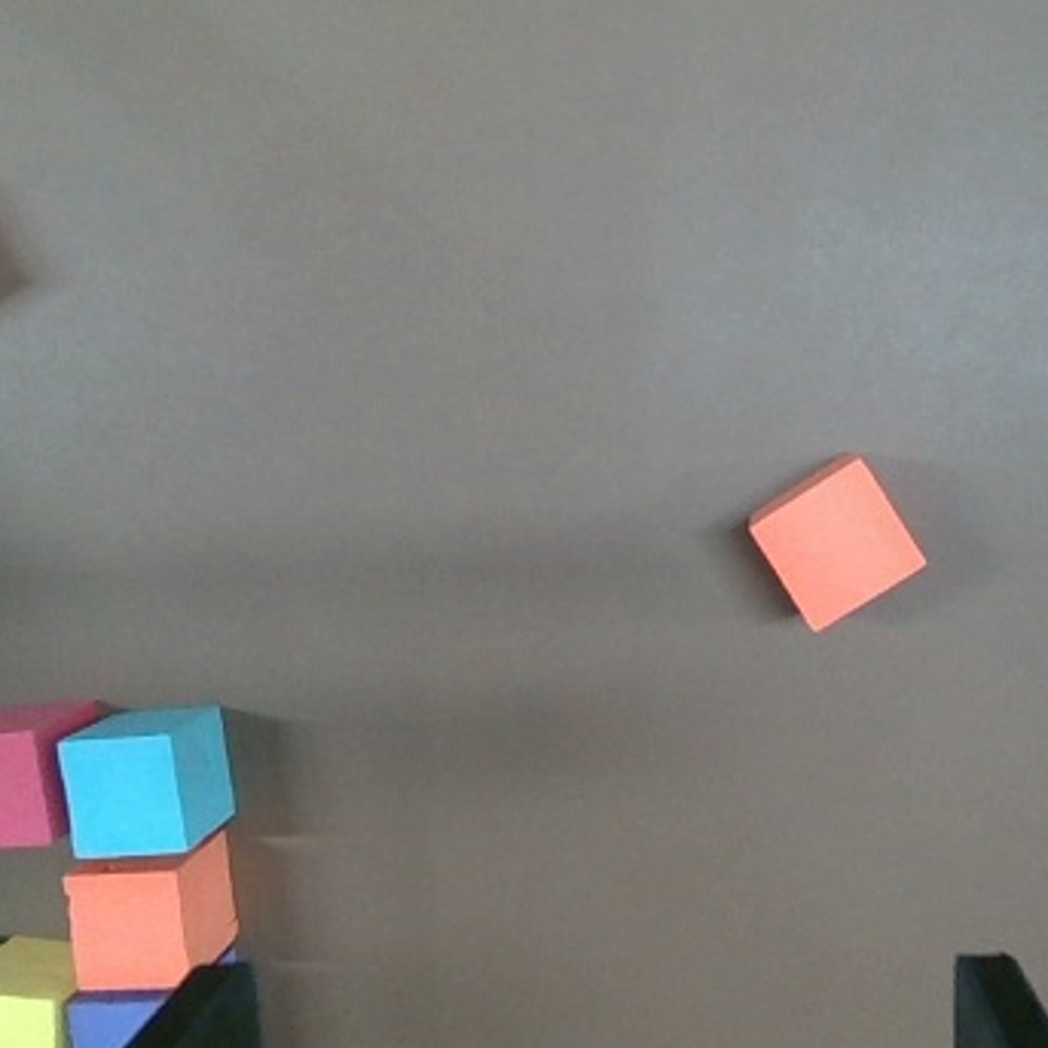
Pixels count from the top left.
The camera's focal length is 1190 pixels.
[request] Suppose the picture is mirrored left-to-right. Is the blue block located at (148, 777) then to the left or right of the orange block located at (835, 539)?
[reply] right
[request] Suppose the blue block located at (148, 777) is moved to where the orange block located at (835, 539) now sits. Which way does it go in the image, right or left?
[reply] right
